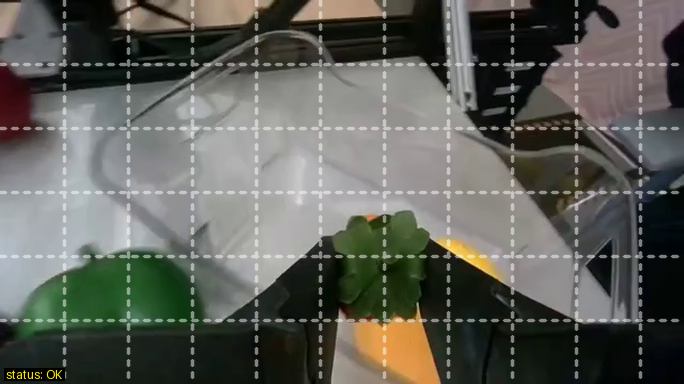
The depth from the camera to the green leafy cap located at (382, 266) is 90 mm.
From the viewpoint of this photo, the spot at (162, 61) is 347 mm away.
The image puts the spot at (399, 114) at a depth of 362 mm.
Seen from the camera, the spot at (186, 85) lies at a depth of 346 mm.
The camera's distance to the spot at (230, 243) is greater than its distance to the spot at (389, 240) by 159 mm.
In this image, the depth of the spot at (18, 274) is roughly 223 mm.
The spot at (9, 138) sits 283 mm from the camera.
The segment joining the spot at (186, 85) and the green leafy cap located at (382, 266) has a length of 333 mm.
